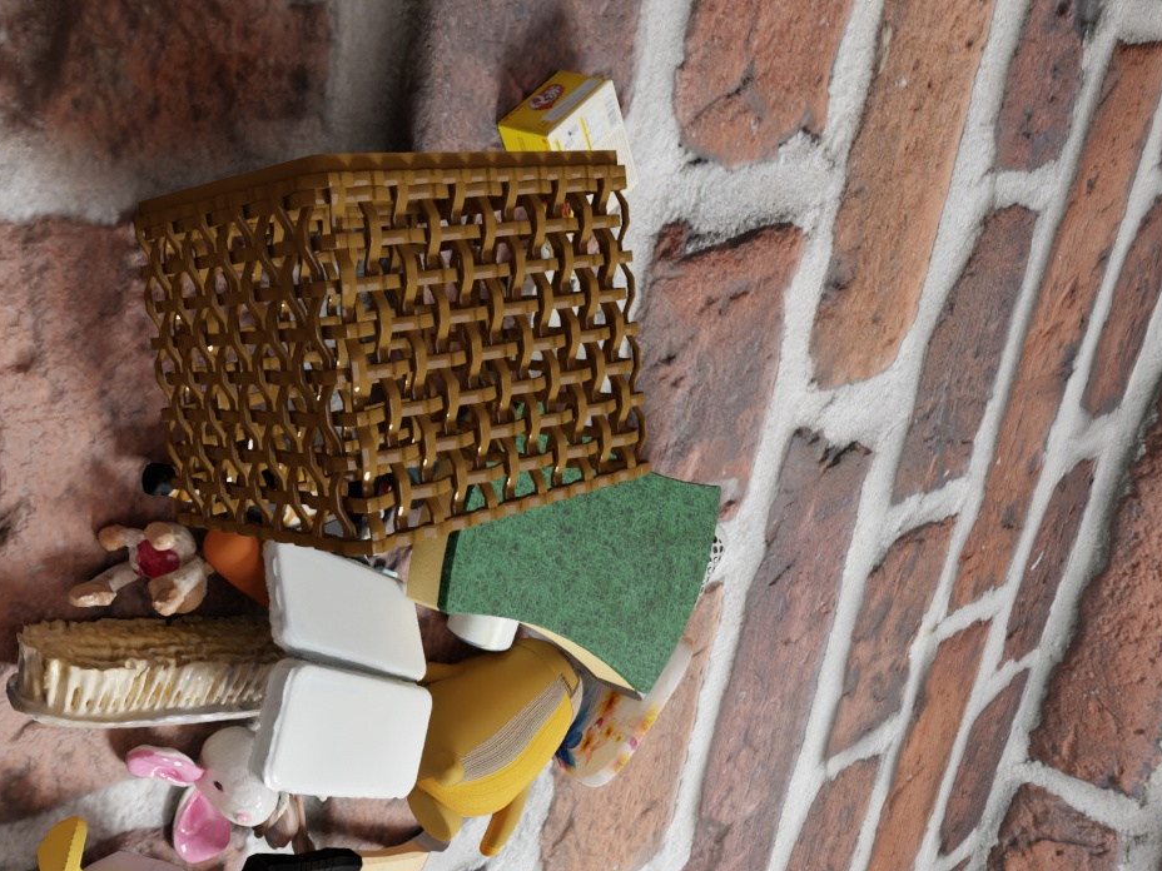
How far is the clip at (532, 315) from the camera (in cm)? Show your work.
Edges: (542, 229), (543, 401)
Real size across the line of sight ~ 15.3 cm
Size in pixels = sqrt((543 - 542)**2 + (401 - 229)**2) = 172 px
Focal length ~ 1150 px
Distance from the camera = focal length * real size / size in pixels = 1150 * 15.3 / 172 = 102.3 cm
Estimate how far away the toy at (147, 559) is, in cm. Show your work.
Edges: (69, 592), (206, 592)
Real size across the line of sight ~ 10.0 cm
Size in pixels = 206 - 69 = 137 px
Distance from the camera = focal length * real size / size in pixels = 1150 * 10.0 / 137 = 83.9 cm
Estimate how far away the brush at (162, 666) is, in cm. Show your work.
Edges: (10, 676), (272, 670)
Real size across the line of sight ~ 19.6 cm
Size in pixels = sqrt((272 - 10)**2 + (676 - 670)**2) = 262 px
Distance from the camera = focal length * real size / size in pixels = 1150 * 19.6 / 262 = 86.0 cm
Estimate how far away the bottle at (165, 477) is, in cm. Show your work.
Edges: (141, 484), (295, 518)
Real size across the line of sight ~ 11.9 cm
Size in pixels = sqrt((295 - 141)**2 + (518 - 484)**2) = 158 px
Distance from the camera = focal length * real size / size in pixels = 1150 * 11.9 / 158 = 86.6 cm
